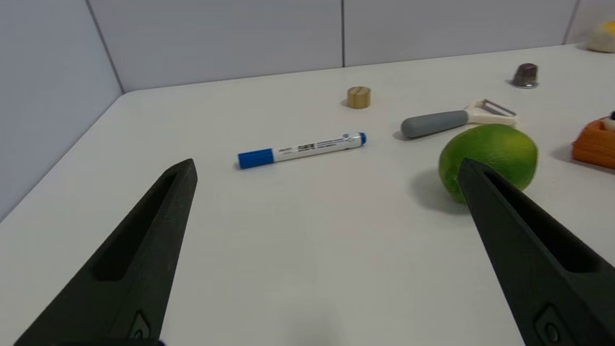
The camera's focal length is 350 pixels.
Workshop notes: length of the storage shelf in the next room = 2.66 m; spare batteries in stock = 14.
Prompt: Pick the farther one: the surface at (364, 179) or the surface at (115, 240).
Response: surface at (364, 179)

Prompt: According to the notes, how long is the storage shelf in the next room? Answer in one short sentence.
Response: The storage shelf in the next room is 2.66 m long.

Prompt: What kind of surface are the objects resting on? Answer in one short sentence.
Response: They are resting on a plain white tabletop.

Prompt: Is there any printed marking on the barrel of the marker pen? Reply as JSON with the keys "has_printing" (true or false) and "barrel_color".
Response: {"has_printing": true, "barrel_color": "white"}

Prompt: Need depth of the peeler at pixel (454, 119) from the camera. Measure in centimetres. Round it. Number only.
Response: 41

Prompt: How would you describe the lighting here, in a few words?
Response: Soft, even and slightly dim

